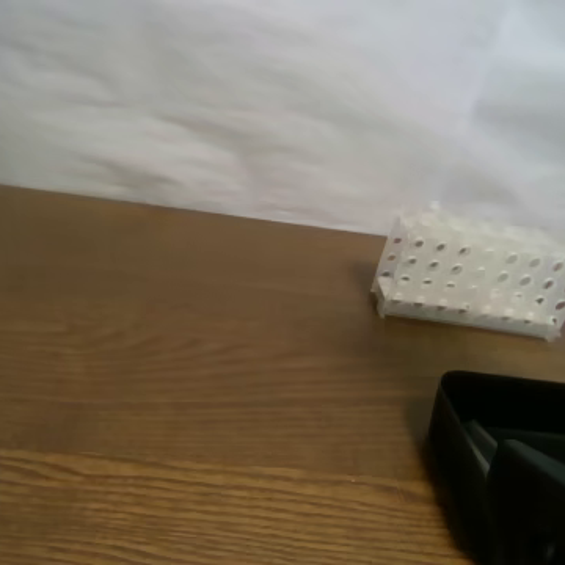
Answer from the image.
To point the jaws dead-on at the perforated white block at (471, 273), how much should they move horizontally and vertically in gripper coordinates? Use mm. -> The alignment correction needed for the perforated white block at (471, 273) in the tool frame is 208 millimetres right and 126 millimetres down.
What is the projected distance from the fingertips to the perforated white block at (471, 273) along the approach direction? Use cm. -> The perforated white block at (471, 273) is 36.2 centimetres ahead.
